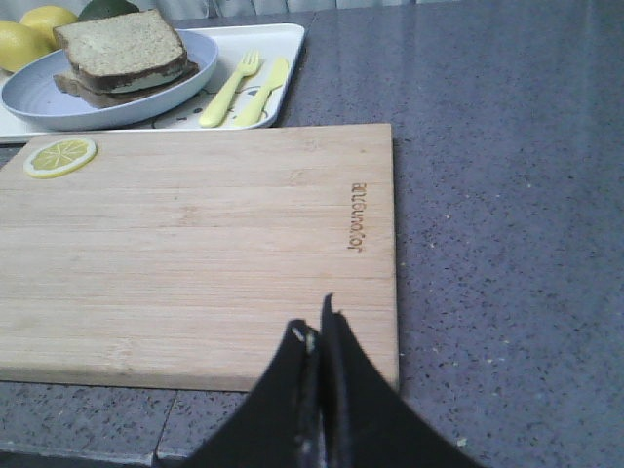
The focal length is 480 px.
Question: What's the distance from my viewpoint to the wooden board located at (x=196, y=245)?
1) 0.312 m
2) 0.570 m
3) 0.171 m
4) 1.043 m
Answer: 1)

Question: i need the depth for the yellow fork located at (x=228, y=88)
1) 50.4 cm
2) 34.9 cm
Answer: 1)

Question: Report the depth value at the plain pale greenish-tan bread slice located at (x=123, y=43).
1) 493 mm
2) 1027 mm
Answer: 1)

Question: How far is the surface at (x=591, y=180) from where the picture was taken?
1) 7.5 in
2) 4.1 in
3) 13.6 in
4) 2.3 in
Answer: 3)

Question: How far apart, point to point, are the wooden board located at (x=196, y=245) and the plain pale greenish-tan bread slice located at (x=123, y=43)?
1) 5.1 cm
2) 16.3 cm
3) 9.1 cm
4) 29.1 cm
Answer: 4)

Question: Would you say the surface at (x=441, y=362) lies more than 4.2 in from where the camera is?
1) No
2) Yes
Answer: 2)

